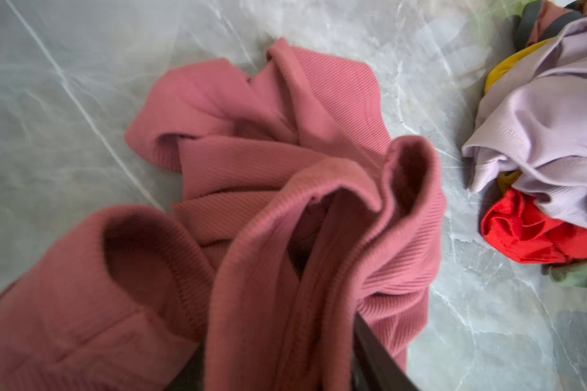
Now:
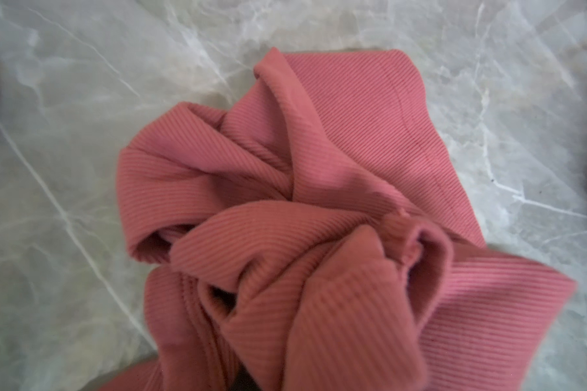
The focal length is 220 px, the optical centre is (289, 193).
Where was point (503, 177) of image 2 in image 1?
[408, 122]
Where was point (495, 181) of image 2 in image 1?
[403, 123]
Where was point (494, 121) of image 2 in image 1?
[404, 84]
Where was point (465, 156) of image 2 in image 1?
[386, 102]
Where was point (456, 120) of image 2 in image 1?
[381, 76]
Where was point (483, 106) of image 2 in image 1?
[398, 72]
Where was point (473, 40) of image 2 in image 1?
[394, 26]
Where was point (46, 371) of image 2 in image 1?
[40, 205]
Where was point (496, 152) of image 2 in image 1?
[404, 104]
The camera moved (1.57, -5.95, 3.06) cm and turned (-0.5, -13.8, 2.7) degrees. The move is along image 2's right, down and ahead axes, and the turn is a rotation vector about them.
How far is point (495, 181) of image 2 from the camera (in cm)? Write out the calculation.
Match in image 1: (403, 123)
Lens distortion: small
With the camera's turn undone = (403, 123) rotated by (0.5, 13.8, -2.7) degrees = (478, 101)
Shift in y = 101 − 181 = -80 px
Pixels from centre = 101 − 193 = -92 px
Depth = (focal length × move down − pixels from centre × move ahead) ÷ shift = (220 × (-5.95) − (-92) × 3.06) ÷ (-80) = (-1309 − (-281.52)) ÷ (-80) = -1027.48 ÷ (-80) = 12.8 cm
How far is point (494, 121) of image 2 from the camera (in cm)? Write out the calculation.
Match in image 1: (404, 84)
Lens distortion: small, but non-square pixels can throw off triangulation
Depth by eye ≈ 14.3 cm
